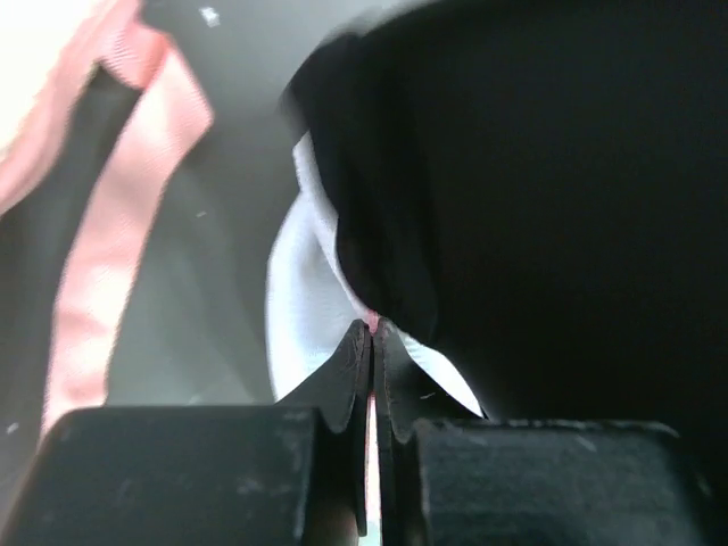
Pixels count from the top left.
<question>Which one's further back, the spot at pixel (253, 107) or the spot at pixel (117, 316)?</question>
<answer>spot at pixel (253, 107)</answer>
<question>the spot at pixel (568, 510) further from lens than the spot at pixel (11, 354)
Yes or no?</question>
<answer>No</answer>
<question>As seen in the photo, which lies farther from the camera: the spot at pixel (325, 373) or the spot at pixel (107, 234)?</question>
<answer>spot at pixel (107, 234)</answer>
